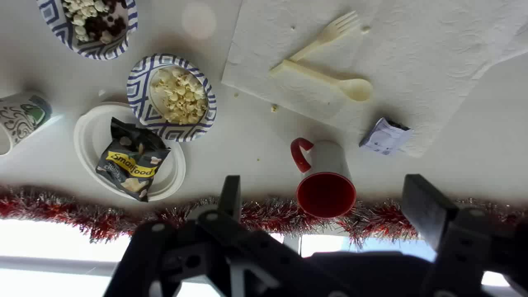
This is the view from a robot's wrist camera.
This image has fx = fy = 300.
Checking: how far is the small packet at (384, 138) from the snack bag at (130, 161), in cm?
44.9

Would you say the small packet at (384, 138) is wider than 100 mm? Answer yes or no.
no

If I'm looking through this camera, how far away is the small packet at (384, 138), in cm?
49.5

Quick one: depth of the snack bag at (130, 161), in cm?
55.7

